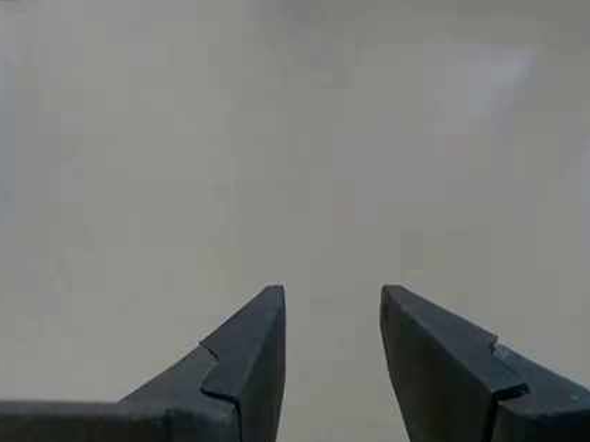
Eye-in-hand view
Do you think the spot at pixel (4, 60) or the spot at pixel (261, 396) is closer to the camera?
the spot at pixel (261, 396)

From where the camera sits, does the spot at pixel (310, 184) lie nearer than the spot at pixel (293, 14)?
yes

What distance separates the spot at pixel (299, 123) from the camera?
37 cm

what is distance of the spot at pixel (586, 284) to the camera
32 cm

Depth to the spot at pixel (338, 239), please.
31 cm

